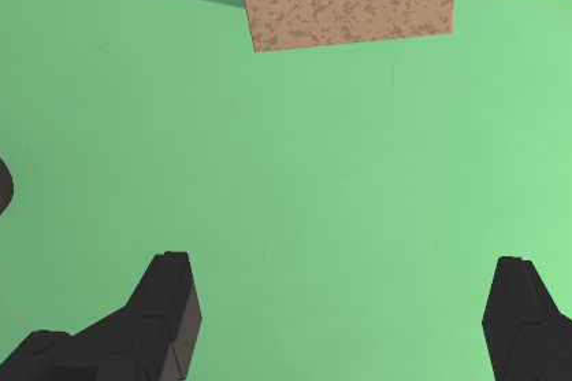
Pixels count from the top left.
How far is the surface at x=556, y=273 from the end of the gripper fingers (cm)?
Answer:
40.6
